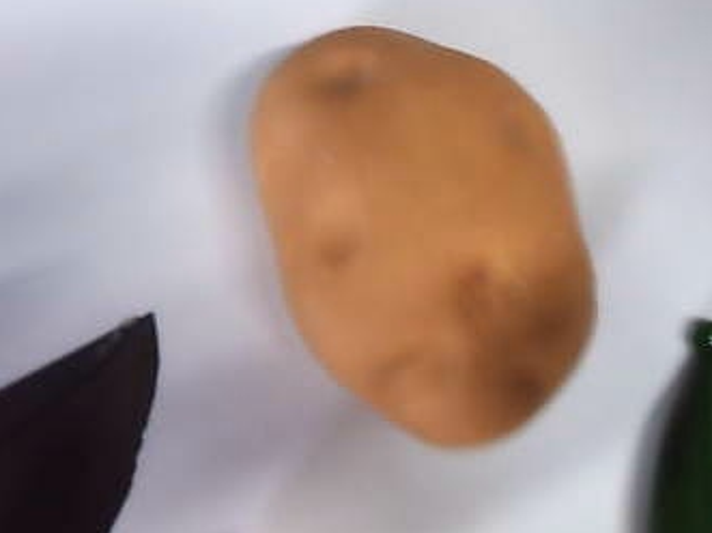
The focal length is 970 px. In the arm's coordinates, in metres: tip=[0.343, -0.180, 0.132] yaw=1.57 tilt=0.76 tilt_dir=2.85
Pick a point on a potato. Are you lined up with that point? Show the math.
Potato: at (411, 173)
Where the gripper would land if lowered straight down: (419, 392)
Gap right in the image ~ -0.004 m
Gap up in the image ~ 0.040 m
Image right, in the arm's axes = (cos(yaw), sin(yaw)) = (cos(1.57), sin(1.57)) = (0.001, 1.000)
Image up, in the arm's axes = (-sin(yaw), cos(yaw)) = (-1.000, 0.001)
Move = gap right * image right + gap up * image up = -0.004 * (0.001, 1.000) + 0.040 * (-1.000, 0.001) = (-0.040, -0.004) m
New position = tip + move = (0.343, -0.180) + (-0.040, -0.004) = (0.303, -0.184) m
Distance to move = sqrt((-0.040)**2 + (-0.004)**2) = 0.040 m
Lined up (within 0.02 m)? 0.040 >= 0.02, so no
